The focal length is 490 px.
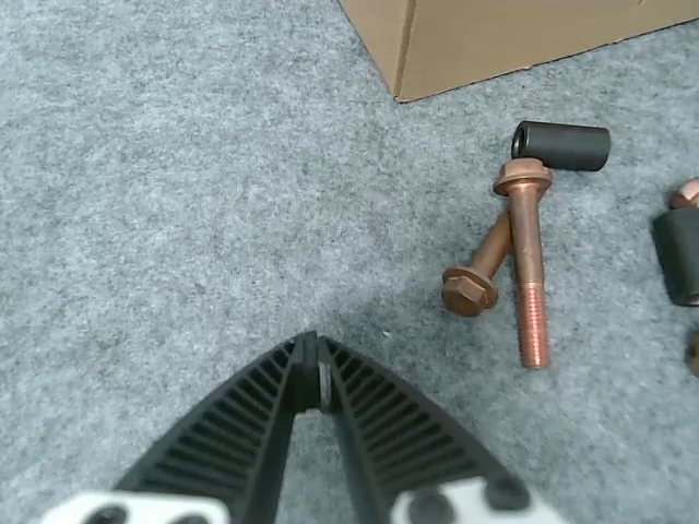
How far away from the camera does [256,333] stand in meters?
0.175

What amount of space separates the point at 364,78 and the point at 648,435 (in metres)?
0.182

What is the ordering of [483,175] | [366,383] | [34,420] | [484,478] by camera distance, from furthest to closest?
[483,175]
[34,420]
[366,383]
[484,478]

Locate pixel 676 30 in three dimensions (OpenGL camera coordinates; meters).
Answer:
(0.168, 0.119, -0.250)

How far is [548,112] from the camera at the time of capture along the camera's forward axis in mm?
224

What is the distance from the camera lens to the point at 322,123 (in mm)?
215

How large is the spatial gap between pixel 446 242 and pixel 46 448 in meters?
0.154

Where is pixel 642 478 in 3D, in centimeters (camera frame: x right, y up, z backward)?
(9.7, -7.1, -16.2)

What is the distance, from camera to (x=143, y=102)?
215 mm

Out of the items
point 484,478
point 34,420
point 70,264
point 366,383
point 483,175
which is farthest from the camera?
point 483,175

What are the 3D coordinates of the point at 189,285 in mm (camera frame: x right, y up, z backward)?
(-58, -9, -181)

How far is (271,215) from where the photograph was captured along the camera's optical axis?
0.195 metres

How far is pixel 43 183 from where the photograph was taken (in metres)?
0.195

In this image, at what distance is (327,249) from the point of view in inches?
7.48

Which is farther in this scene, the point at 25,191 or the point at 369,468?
the point at 25,191

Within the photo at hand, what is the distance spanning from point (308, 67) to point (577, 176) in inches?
5.07

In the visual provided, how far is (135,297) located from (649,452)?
18.5 centimetres

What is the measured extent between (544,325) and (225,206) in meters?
0.127

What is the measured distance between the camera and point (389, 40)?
0.659 ft

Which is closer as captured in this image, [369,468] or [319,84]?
[369,468]

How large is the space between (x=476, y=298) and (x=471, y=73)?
10.5cm

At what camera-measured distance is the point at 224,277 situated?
0.183 metres
